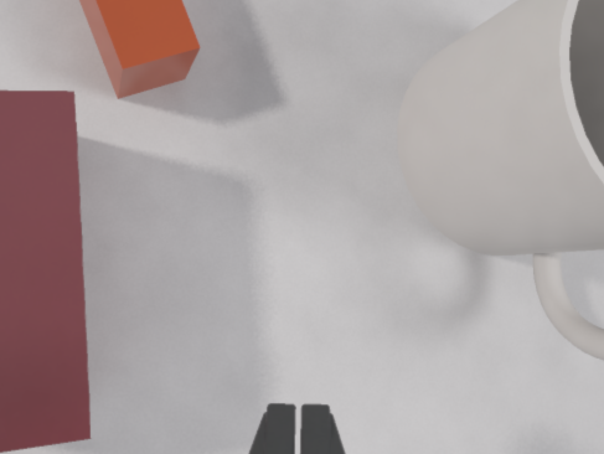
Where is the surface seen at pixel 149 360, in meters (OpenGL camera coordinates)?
(-0.050, -0.044, -0.224)

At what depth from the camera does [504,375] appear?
0.866 ft

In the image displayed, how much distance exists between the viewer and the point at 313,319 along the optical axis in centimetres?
24.2

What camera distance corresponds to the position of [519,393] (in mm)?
265

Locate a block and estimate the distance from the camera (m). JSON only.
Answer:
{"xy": [3, 274], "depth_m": 0.162}

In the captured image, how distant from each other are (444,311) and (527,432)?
0.194ft

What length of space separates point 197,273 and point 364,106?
8.9 centimetres

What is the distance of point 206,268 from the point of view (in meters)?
0.232

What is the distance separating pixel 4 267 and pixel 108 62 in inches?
3.25

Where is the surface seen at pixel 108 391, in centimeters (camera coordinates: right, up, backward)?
(-6.2, -5.3, -22.0)

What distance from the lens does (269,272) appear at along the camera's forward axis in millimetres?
239

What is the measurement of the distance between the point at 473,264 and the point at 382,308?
42 millimetres

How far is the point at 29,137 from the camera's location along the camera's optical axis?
16.6 cm

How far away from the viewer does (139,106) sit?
0.753 feet

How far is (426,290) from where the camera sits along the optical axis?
0.842 ft
